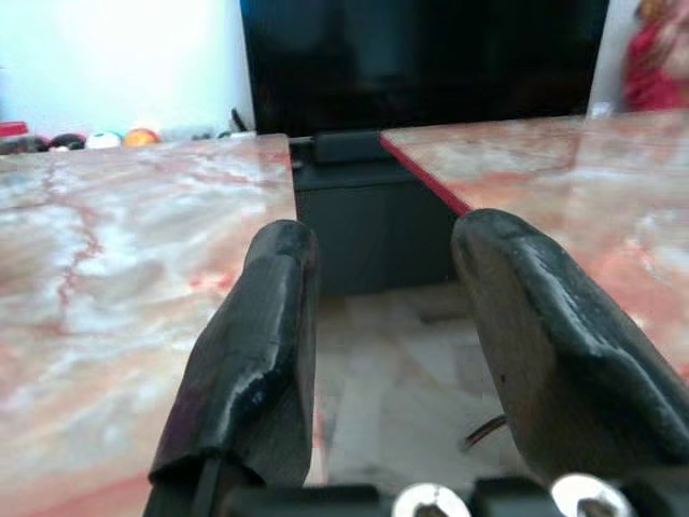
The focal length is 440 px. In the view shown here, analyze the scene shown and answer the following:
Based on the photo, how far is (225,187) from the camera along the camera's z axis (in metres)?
0.521

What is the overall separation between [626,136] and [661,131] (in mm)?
78

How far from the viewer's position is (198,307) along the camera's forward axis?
0.285 metres

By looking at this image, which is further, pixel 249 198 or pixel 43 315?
pixel 249 198

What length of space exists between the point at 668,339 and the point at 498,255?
238 millimetres

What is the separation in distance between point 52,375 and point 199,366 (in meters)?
0.222

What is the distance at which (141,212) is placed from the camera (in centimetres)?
45.4

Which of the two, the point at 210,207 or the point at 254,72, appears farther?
the point at 254,72

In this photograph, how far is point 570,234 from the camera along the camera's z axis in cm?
38.4

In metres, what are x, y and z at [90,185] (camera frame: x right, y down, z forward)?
(-0.329, -0.086, 0.558)

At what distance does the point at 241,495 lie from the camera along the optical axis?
5.4 cm

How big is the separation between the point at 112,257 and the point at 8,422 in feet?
0.582

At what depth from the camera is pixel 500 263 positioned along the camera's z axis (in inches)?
2.99

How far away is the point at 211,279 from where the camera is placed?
0.318 metres

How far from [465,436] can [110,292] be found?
0.990 metres

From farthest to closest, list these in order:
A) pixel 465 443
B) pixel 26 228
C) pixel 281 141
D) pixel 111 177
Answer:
pixel 465 443 > pixel 281 141 > pixel 111 177 > pixel 26 228

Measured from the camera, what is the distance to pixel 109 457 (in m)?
0.182

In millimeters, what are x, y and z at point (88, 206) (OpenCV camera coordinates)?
(-286, -51, 481)

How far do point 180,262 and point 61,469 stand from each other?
0.188 meters

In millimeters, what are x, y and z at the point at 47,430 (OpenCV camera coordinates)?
(-135, 81, 196)

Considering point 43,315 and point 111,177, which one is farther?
point 111,177

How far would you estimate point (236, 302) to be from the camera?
0.218 feet

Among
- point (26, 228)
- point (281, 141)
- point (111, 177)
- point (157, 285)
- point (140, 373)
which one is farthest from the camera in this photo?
point (281, 141)
